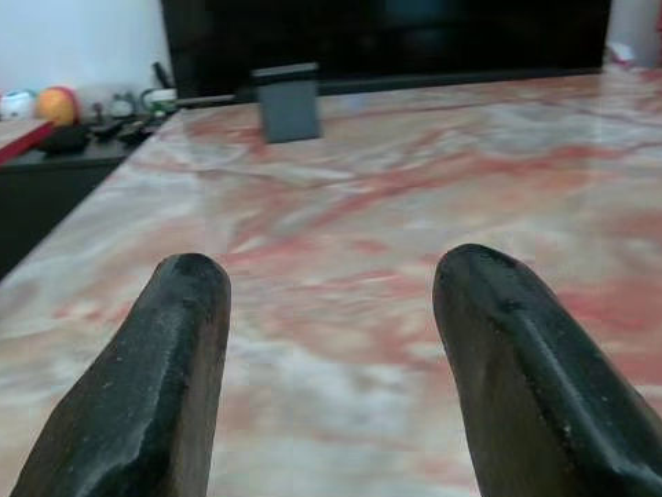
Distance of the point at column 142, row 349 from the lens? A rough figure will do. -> 3 inches
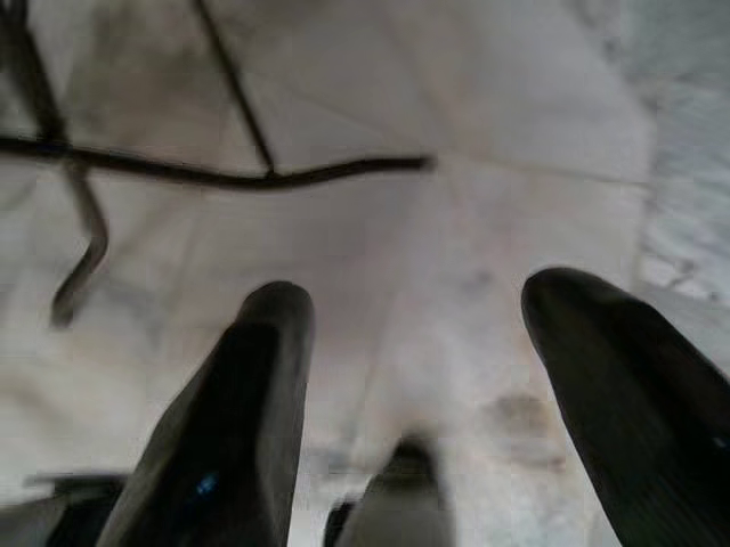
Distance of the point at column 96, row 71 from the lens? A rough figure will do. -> 33 inches
